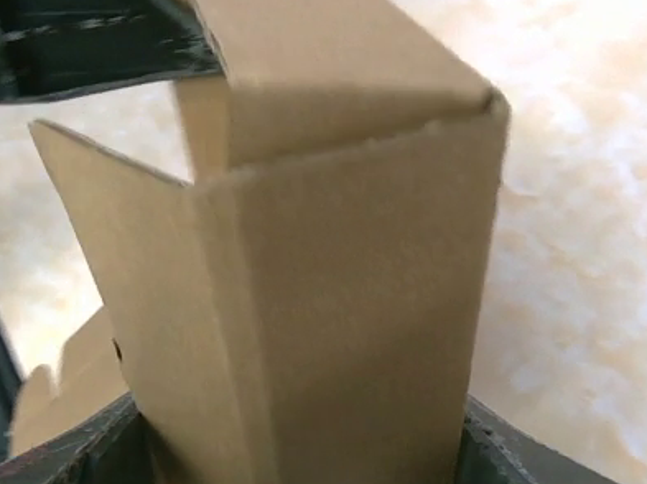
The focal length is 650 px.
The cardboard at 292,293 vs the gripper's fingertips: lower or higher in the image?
Higher
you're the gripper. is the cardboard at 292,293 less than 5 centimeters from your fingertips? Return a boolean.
False
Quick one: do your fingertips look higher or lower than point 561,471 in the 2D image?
Higher
